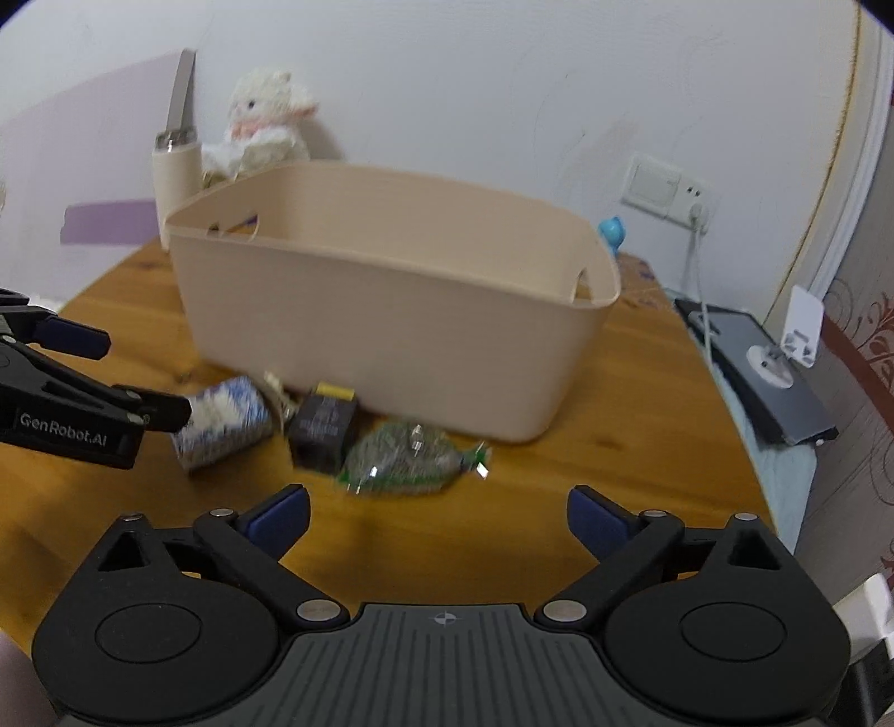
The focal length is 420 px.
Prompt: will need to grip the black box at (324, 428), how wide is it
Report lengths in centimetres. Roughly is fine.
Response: 4 centimetres.

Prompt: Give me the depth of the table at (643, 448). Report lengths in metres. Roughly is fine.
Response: 0.30 metres.

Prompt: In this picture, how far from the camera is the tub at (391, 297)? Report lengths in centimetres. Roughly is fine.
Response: 21 centimetres.

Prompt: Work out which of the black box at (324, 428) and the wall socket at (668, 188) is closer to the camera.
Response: The black box.

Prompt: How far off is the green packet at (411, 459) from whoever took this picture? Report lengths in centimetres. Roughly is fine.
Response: 23 centimetres.

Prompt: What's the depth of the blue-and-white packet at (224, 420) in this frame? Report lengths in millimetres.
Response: 231 millimetres.

